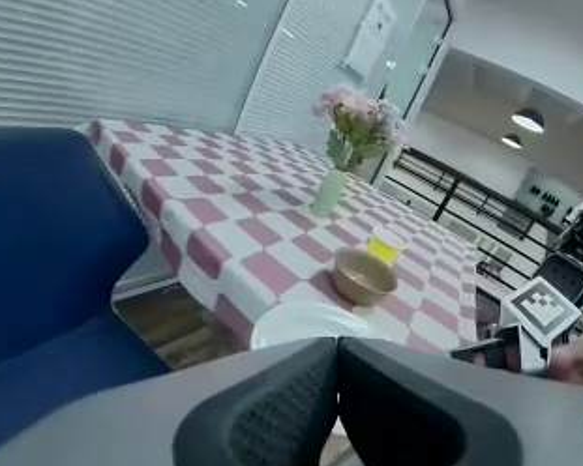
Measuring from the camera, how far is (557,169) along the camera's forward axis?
3.013 m

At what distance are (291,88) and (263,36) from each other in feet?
1.030

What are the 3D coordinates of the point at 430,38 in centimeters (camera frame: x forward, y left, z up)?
(208.2, -126.6, 184.9)

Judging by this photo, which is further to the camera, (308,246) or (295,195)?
(295,195)

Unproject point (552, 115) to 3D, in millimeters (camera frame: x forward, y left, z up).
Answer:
(2829, -3760, 1676)

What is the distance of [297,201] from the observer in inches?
30.35

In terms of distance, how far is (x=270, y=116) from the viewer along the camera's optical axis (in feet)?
4.132

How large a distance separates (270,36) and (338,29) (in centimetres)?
45.7

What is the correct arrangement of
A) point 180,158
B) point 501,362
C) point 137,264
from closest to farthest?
point 501,362
point 180,158
point 137,264

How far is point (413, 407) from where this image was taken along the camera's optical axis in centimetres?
6.8

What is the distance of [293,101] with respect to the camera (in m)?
1.311

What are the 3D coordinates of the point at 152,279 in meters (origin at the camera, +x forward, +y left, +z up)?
(1.319, 0.661, -0.228)

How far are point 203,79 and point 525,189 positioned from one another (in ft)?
15.549

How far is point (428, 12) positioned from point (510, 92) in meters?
2.557

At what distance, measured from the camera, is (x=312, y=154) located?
145.4cm

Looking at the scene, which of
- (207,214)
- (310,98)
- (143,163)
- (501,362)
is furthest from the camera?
(310,98)

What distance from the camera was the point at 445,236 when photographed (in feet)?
3.380

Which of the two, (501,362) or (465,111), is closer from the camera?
(501,362)

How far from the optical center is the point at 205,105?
0.994m

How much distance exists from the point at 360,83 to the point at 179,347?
1785 millimetres

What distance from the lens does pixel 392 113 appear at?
0.589m

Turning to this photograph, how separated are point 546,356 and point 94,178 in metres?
0.708

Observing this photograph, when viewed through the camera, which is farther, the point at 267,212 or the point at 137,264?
the point at 137,264
